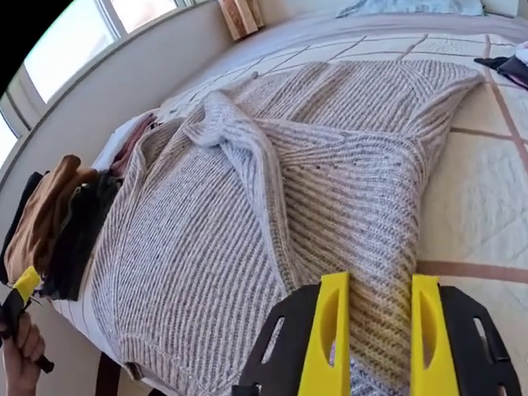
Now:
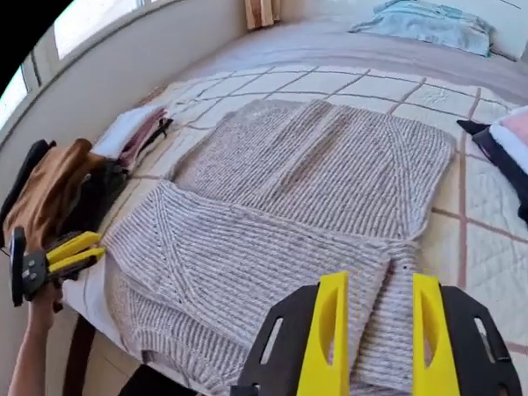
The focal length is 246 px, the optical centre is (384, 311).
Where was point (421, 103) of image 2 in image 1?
[429, 50]
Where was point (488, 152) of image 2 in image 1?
[520, 79]
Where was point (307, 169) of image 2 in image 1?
[309, 114]
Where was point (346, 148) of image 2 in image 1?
[354, 90]
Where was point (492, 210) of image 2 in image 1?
out of view
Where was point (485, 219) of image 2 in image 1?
out of view
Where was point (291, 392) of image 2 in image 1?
on the gripper
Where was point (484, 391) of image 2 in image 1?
on the gripper
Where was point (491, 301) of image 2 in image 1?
out of view
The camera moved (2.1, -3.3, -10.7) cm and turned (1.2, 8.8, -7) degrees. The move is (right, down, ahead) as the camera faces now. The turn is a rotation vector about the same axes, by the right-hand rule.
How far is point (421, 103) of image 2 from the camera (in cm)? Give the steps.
In image 1: (429, 50)
Lens distortion: too large to triangulate
Depth by eye ≈ 49.2 cm
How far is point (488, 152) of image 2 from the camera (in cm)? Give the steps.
In image 1: (520, 79)
Lens distortion: too large to triangulate
Depth by eye ≈ 40.8 cm
